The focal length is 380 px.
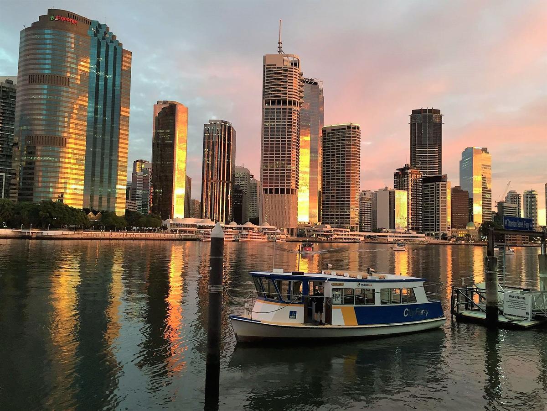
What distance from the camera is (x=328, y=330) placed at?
995 inches

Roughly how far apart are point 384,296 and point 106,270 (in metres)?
49.6

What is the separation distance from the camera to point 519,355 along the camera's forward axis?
80.6 feet

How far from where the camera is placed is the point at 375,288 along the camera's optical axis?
27016 millimetres

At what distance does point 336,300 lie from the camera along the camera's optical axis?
25.8 meters

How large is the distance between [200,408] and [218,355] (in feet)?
7.75

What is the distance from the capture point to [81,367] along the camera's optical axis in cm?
2016

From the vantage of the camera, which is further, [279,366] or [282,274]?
[282,274]

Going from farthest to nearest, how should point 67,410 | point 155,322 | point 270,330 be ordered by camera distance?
point 155,322
point 270,330
point 67,410

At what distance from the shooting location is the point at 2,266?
206ft

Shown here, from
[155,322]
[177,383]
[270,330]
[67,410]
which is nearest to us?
[67,410]

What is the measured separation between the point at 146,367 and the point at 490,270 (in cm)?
2652

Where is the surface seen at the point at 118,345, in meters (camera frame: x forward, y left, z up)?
(24.03, 9.82, -8.87)

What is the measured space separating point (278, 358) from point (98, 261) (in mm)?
63956

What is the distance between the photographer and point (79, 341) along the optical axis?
24.6m

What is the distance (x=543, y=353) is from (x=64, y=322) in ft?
112

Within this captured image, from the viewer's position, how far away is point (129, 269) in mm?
65125

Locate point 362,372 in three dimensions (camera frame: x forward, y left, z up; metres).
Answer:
(21.00, -4.93, -9.24)

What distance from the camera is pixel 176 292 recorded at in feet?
144

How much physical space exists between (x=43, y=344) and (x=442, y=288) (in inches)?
1760

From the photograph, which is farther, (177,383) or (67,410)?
(177,383)

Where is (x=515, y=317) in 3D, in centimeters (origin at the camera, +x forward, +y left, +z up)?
(3244, -2069, -952)

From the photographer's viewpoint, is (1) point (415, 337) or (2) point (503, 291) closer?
(1) point (415, 337)
